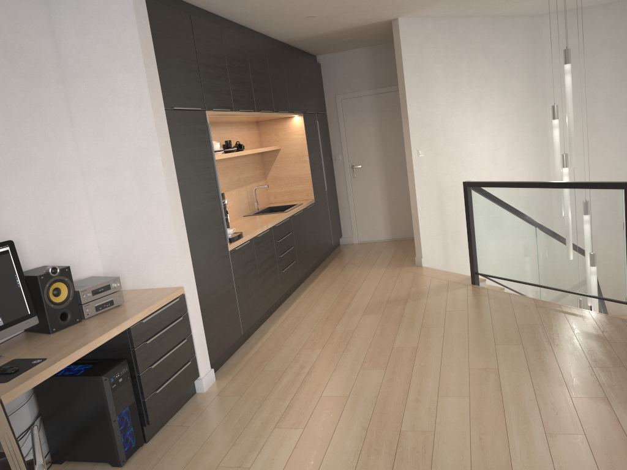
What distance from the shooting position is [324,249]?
7000 millimetres

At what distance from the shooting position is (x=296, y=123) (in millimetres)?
6583

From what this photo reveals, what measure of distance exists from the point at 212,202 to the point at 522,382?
244 cm

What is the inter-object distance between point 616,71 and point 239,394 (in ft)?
19.8

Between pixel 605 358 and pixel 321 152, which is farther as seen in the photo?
pixel 321 152

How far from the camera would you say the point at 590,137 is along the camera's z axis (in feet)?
22.6

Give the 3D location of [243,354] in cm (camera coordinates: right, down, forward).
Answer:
(-55, 94, 427)

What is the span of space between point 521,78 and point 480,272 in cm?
290

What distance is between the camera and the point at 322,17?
5173 millimetres

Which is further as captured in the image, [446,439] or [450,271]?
[450,271]

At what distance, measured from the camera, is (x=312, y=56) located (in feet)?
24.2

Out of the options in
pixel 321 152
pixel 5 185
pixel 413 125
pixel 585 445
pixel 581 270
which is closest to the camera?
pixel 585 445

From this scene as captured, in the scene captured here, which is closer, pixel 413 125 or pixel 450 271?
pixel 413 125

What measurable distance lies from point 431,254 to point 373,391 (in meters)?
3.09

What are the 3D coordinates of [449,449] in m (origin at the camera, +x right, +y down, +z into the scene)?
(0.67, 1.06, 2.68)

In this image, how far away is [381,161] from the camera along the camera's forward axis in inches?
300

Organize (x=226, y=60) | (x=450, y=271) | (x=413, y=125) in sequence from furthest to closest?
(x=450, y=271) → (x=413, y=125) → (x=226, y=60)

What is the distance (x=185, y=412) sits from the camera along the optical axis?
344 centimetres

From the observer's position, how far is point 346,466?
2.65 meters

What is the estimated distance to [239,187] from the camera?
19.8 ft

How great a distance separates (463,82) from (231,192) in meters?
2.93

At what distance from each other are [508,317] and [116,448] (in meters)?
2.97

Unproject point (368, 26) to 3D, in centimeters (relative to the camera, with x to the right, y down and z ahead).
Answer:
(60, -228, 591)
